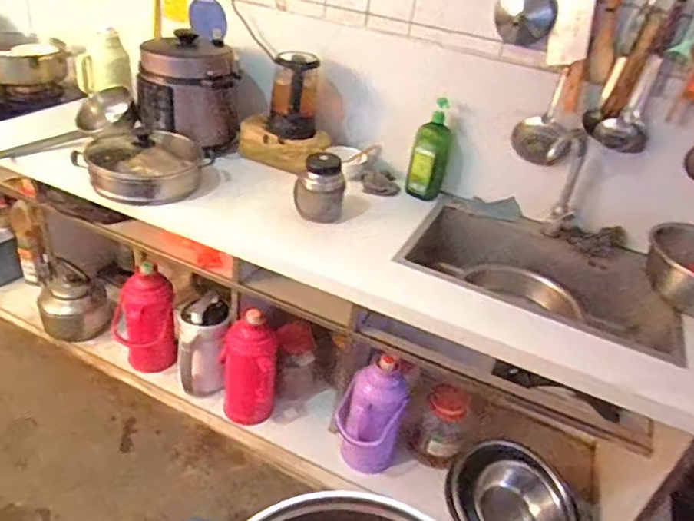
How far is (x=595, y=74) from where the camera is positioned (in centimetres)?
119.7

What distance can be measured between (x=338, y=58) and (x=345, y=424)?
0.976 meters

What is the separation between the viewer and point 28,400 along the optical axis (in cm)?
161.8

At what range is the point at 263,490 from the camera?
1.539m

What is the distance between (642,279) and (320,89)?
3.024 ft

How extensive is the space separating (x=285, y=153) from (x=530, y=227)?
0.673 m

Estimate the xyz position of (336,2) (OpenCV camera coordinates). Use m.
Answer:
(-0.027, -0.654, 1.397)

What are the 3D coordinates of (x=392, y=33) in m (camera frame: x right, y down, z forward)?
(0.113, -0.564, 1.368)

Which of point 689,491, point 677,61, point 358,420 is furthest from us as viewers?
point 689,491

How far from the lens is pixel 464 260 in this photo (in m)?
1.538

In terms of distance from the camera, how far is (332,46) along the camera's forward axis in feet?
4.768

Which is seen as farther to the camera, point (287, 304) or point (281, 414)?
point (281, 414)

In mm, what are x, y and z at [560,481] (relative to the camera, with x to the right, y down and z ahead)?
(557, 578, 1448)

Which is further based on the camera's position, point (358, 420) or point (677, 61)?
point (358, 420)

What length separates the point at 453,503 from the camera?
137.7 cm

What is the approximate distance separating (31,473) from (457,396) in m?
1.168

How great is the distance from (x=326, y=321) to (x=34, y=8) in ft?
4.566

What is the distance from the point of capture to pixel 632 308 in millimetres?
1366

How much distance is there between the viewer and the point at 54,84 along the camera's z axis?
1662mm

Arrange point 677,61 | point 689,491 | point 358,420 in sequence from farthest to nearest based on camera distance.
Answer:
point 689,491 > point 358,420 > point 677,61

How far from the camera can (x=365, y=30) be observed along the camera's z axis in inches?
54.94

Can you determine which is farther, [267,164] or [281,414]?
[281,414]

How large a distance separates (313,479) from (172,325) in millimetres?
626
